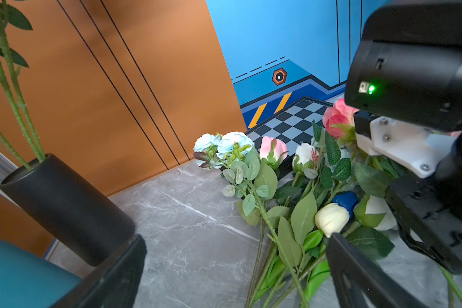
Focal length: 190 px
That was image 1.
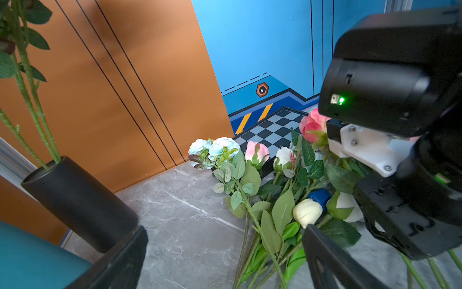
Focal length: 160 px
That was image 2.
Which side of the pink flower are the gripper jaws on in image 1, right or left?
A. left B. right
A.
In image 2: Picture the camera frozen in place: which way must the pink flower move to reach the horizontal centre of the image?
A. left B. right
A.
